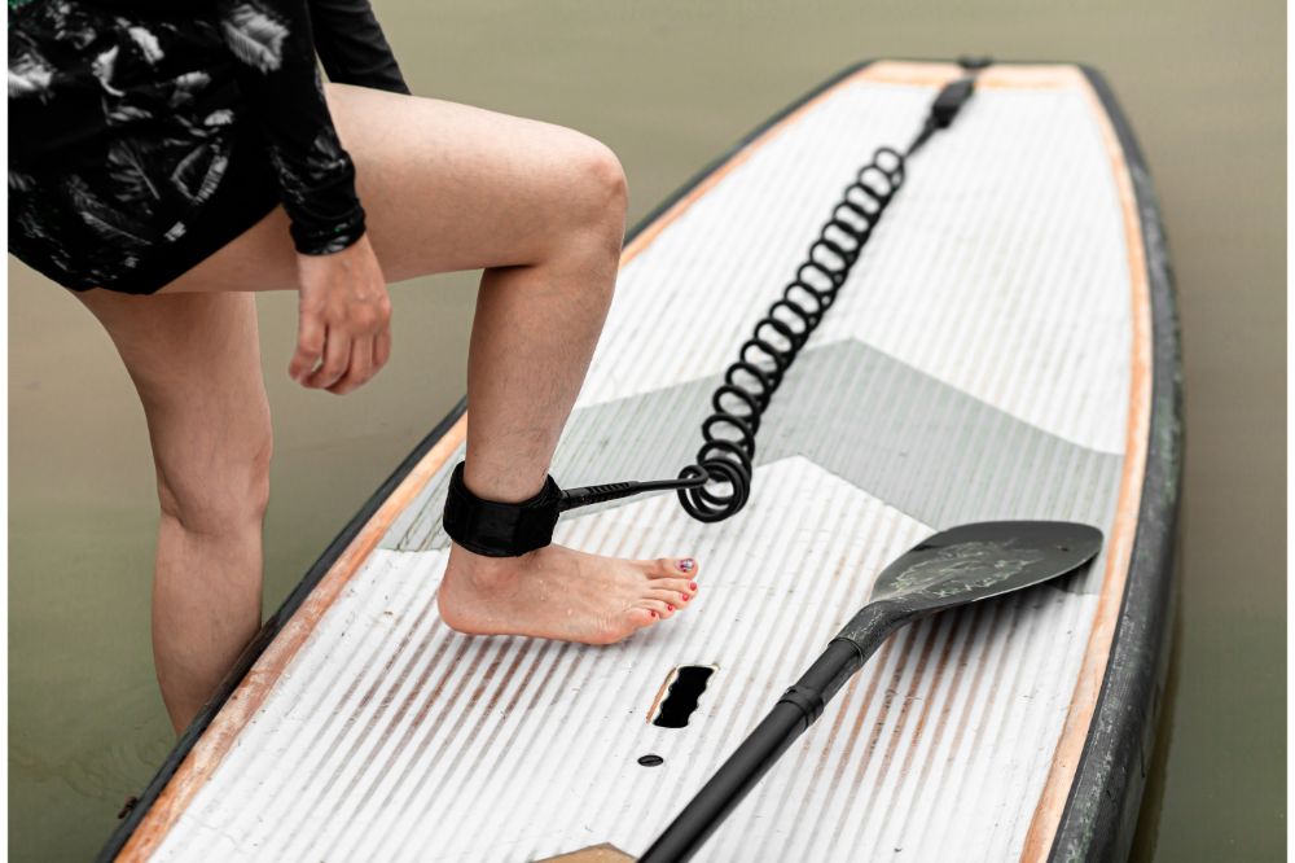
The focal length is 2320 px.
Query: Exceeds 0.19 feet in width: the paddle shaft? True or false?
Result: False
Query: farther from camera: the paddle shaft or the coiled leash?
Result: The coiled leash
